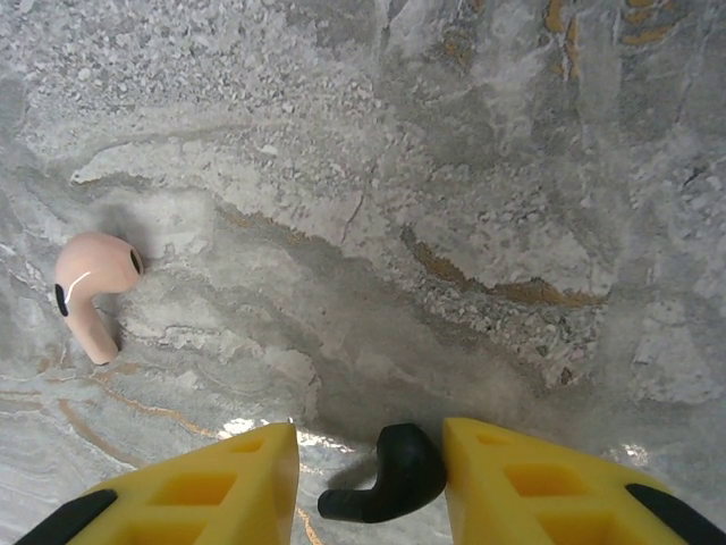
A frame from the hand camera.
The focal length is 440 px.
Along the viewing direction, how far away is the pale pink earbud at [91, 284]? Tell me briefly.
The depth is 96 mm.
depth from camera for the point at [601, 63]
Tell me briefly.
Estimated at 75 mm.
Estimate the camera's range to the point at [195, 256]. Tell me briefly.
About 101 mm.
The point at [598, 98] and the point at [43, 434]: how much farther off is the second one? Tell me briefly.
Around 46 mm, I think.
Measure how far the point at [396, 445] and the pale pink earbud at [91, 284] are from each other. Tell me briefly.
I get 74 mm.
Say the depth of the point at [103, 93]. Tell me briefly.
Its depth is about 99 mm.
How far away from the viewer does the point at [506, 91] sit? Tell me briefly.
About 80 mm.
I want to know how far the point at [396, 445] is from the camera. Tell me briefly.
Close to 90 mm.
